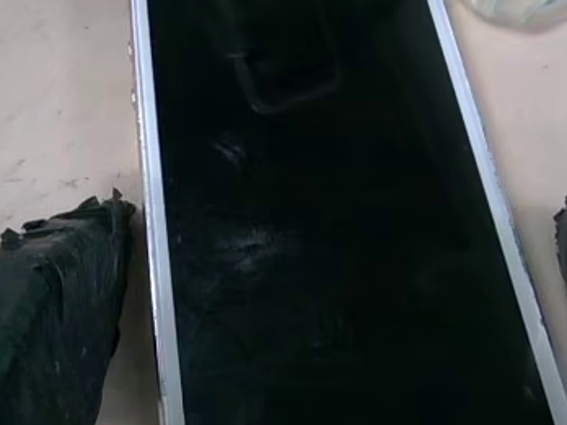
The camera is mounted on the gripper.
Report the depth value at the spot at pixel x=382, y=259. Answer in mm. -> I'd estimate 92 mm.
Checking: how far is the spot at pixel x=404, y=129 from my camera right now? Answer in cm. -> 10.1 cm from the camera.
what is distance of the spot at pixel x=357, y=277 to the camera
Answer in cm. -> 9.2 cm from the camera.
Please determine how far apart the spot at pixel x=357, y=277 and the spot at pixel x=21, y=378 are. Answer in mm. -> Somewhere around 47 mm.
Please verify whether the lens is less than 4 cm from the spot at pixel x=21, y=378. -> no
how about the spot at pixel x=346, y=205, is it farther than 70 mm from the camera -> yes
